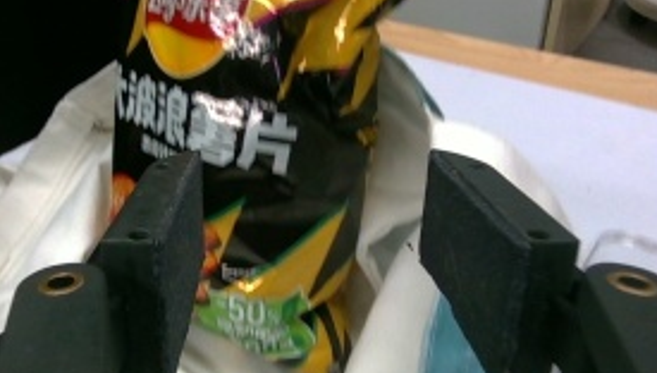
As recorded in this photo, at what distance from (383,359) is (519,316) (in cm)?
13.3

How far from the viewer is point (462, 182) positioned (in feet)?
0.306

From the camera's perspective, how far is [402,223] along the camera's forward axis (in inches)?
9.05

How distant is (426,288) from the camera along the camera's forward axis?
8.13 inches

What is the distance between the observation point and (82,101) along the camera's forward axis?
32.0cm

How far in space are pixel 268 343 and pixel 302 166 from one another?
78mm

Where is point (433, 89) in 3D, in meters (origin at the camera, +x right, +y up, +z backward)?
(0.086, 0.081, -0.438)

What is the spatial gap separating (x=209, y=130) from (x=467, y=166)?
4.81 inches

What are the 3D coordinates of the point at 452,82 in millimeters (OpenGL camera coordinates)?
(103, 88, -446)

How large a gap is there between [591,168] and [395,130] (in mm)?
184

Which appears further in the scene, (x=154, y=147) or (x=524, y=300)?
(x=154, y=147)

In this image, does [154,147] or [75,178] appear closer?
[154,147]

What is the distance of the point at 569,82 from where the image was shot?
460mm

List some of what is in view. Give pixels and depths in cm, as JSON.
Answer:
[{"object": "chips bag", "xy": [244, 111], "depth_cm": 19.3}]

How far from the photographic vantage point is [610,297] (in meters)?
0.068

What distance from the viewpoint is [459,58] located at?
1.651 feet

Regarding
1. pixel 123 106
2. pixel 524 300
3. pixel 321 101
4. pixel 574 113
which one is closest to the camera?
pixel 524 300

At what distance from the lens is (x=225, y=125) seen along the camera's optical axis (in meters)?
0.195
